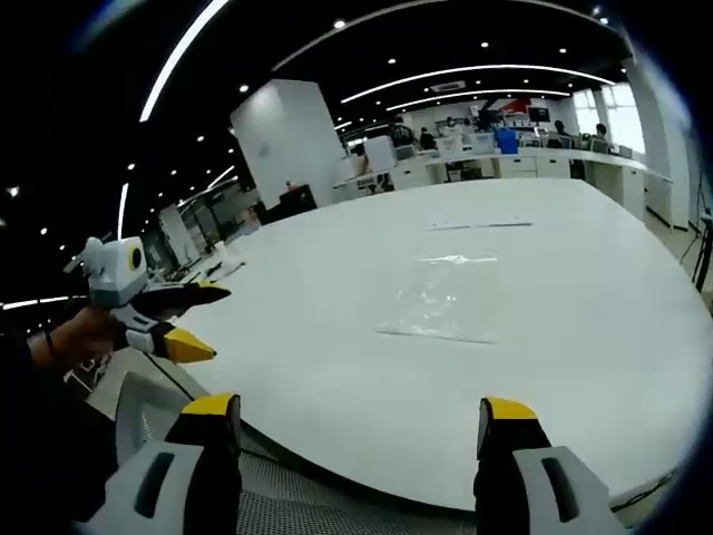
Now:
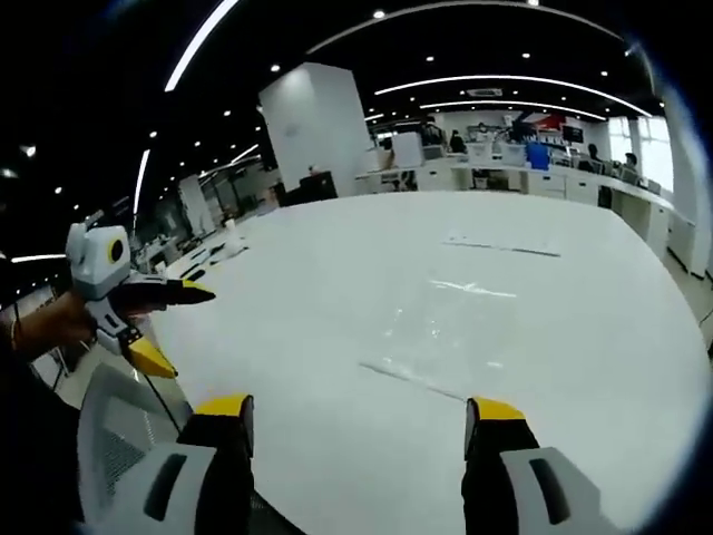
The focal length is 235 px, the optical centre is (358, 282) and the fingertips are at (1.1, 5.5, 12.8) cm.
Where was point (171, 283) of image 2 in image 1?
[187, 286]
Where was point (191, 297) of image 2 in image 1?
[208, 296]
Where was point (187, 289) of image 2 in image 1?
[204, 289]
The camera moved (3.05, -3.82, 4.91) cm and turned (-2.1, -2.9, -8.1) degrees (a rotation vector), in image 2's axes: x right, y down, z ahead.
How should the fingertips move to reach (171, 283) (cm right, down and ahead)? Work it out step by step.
In image 1: (187, 286)
Lens distortion: too large to triangulate
Depth ≈ 22.5 cm
Right of the camera ≈ -23.4 cm
Down from the camera ≈ 0.1 cm
From the fingertips = (right, down, depth) - fingertips = (-23.4, 0.1, 22.5) - (1.1, 5.5, 12.8) = (-24.5, -5.4, 9.7) cm
Would the fingertips close on that exact spot? no
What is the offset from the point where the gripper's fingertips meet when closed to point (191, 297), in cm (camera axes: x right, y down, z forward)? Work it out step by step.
In image 1: (208, 296)
Lens distortion: too large to triangulate
Depth ≈ 24.6 cm
Right of the camera ≈ -21.5 cm
Down from the camera ≈ 1.8 cm
From the fingertips = (right, down, depth) - fingertips = (-21.5, 1.8, 24.6) - (1.1, 5.5, 12.8) = (-22.6, -3.7, 11.8) cm
Would the fingertips close on that exact spot? no
